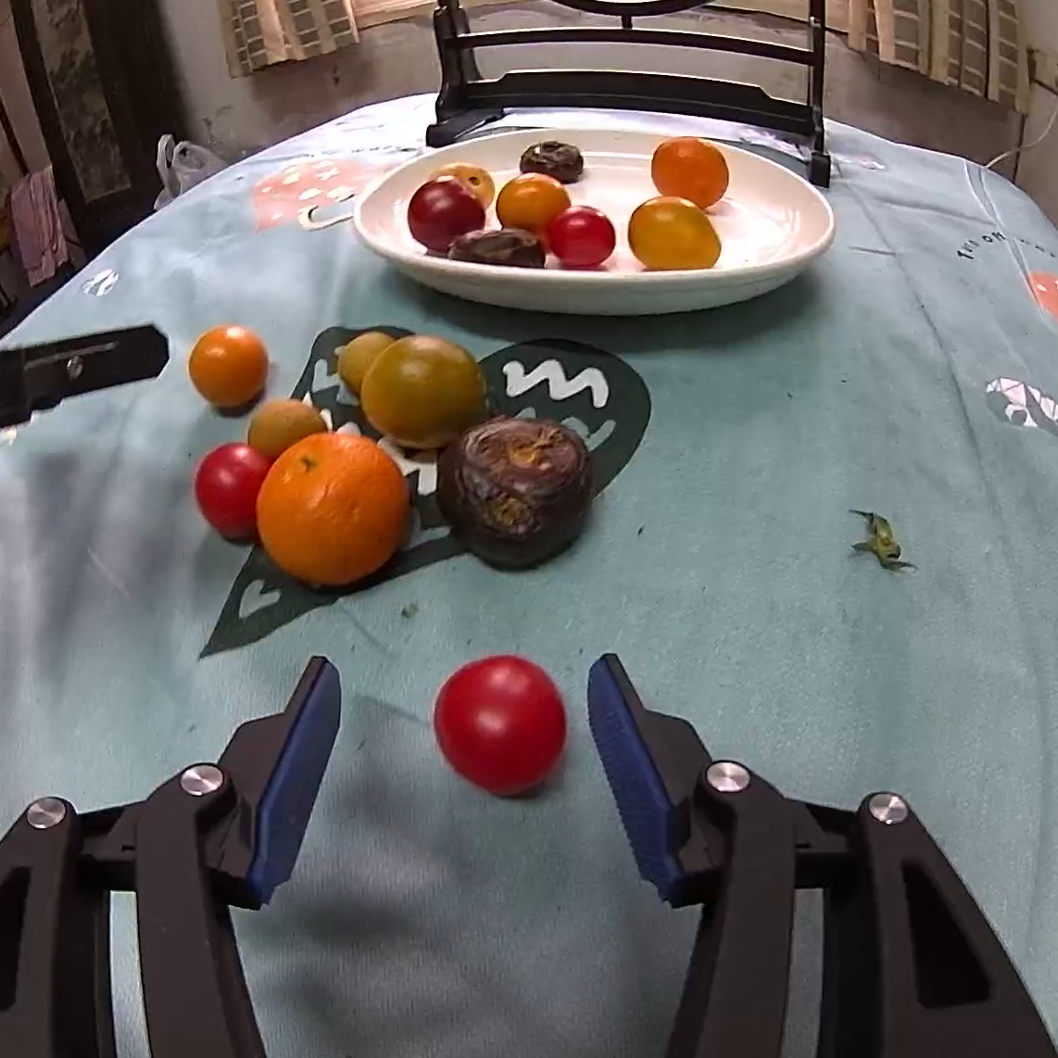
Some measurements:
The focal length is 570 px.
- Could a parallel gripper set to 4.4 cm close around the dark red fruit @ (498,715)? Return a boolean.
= true
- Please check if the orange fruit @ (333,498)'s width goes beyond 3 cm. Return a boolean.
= true
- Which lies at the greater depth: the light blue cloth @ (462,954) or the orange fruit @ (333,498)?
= orange fruit
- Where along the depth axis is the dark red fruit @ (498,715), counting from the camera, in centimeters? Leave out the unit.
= 11.0
